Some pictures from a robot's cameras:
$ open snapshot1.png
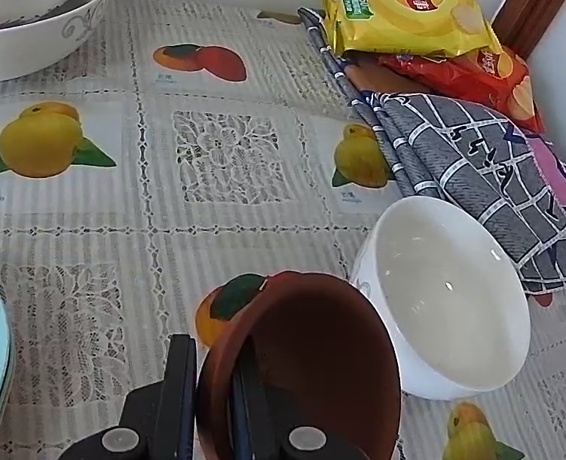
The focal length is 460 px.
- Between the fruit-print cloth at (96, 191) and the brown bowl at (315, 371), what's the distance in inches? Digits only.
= 7.5
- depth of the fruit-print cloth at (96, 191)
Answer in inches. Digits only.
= 10.4
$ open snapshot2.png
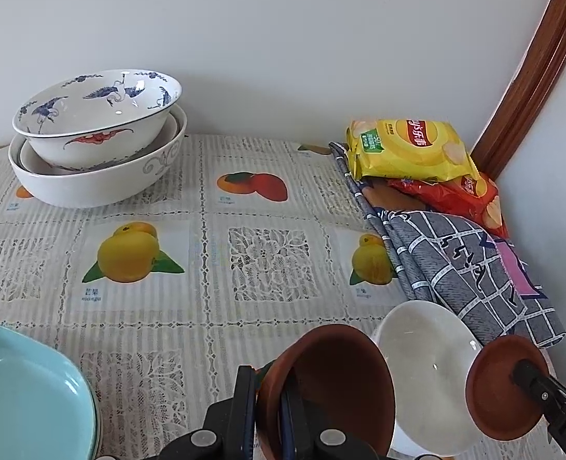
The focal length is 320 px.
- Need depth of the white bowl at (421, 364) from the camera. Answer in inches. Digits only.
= 9.5
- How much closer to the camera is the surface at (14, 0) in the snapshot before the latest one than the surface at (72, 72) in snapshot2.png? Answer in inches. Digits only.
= 3.4
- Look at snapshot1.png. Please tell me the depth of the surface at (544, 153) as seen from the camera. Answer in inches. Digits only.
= 17.1
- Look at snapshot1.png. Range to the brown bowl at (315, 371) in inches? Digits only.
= 5.3
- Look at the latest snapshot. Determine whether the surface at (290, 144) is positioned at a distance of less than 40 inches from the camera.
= yes
